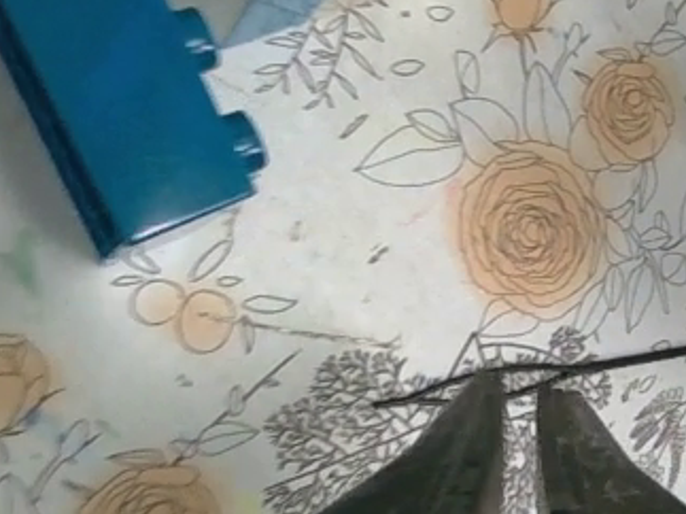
between pixel 304,217 and pixel 151,162 which is further from camera Pixel 304,217
For this image, determine the depth of pixel 183,52. 13.2 centimetres
How far does the camera sit from pixel 41,162? 18.8 centimetres
Quick one: depth of pixel 559,96? 21.9 centimetres
Range to pixel 266,402? 19.7 centimetres
How far back from the lens is pixel 474,334? 21.0 centimetres
